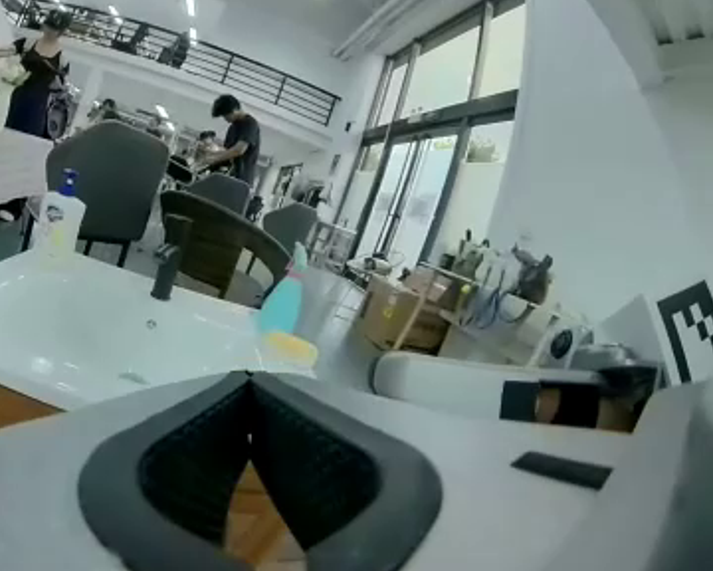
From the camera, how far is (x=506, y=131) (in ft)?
10.252

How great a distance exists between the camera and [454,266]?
218.7 centimetres

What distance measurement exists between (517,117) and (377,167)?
2.702m

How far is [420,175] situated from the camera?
4.161 meters

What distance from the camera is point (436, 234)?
3.712 metres

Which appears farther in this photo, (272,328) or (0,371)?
(272,328)

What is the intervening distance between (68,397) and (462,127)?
13.826 feet

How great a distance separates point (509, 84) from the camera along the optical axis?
302.6 cm

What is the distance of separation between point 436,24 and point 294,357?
18.988 ft

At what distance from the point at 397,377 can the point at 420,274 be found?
2707 mm

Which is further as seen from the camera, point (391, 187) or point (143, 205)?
point (391, 187)

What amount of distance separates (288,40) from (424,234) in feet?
15.730

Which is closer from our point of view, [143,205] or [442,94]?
[143,205]

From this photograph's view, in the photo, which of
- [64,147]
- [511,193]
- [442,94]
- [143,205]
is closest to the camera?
[64,147]

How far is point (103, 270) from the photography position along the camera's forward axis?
481mm

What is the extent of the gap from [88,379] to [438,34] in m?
6.007

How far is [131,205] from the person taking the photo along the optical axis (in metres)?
0.794

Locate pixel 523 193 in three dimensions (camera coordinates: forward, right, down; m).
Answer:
(2.513, 1.453, -0.709)

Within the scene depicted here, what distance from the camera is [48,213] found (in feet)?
1.131

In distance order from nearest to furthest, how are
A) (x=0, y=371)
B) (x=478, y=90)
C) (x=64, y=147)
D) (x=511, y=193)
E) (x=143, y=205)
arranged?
1. (x=0, y=371)
2. (x=64, y=147)
3. (x=143, y=205)
4. (x=511, y=193)
5. (x=478, y=90)

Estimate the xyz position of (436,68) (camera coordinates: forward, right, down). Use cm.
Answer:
(413.0, 148.2, -324.5)

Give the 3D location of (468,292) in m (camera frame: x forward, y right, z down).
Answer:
(1.958, 0.693, 0.053)

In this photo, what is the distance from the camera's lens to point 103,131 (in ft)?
1.856
